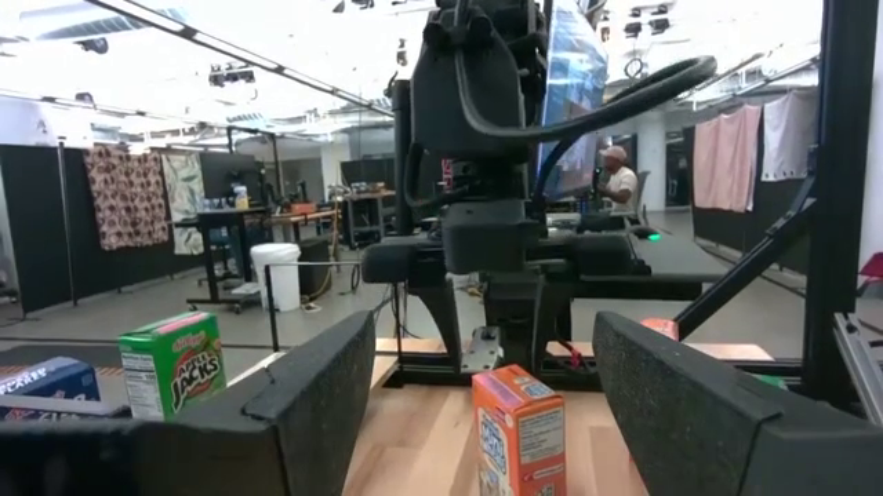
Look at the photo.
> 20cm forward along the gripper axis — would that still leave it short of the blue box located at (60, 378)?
no
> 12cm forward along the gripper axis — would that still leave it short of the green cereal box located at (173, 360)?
yes
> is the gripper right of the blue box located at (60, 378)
yes
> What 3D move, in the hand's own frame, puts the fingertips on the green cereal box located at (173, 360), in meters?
left: 0.253m, down: 0.170m and forward: 0.240m
